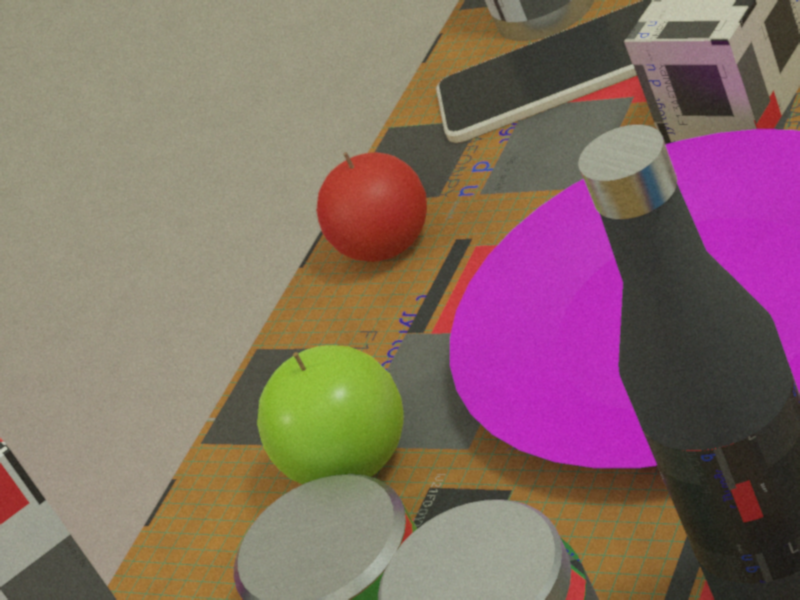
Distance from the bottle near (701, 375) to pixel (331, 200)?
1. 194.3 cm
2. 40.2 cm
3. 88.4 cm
2
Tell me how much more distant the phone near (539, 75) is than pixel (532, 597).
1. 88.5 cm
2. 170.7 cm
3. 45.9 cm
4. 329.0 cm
3
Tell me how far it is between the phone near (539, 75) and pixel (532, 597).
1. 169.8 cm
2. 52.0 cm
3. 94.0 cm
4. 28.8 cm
2
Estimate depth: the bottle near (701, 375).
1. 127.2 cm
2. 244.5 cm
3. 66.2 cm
3
